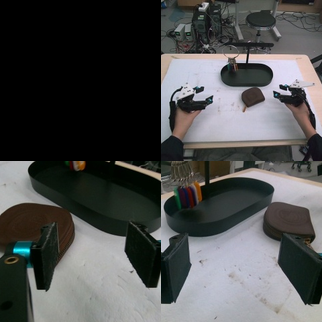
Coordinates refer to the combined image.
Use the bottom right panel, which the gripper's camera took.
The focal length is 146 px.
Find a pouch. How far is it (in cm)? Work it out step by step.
Position in the image: (289, 221)
Edges: (264, 220), (311, 223)
Apparent size = sqrt((311 - 264)**2 + (223 - 220)**2) = 47 px
Physical size ~ 8.3 cm
Distance from the camera = focal length * physical size / apparent size = 146 * 8.3 / 47 = 25.8 cm
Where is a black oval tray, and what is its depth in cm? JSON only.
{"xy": [220, 227], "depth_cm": 26.5}
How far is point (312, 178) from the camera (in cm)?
253.8
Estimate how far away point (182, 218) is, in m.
0.31
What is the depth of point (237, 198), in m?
0.40
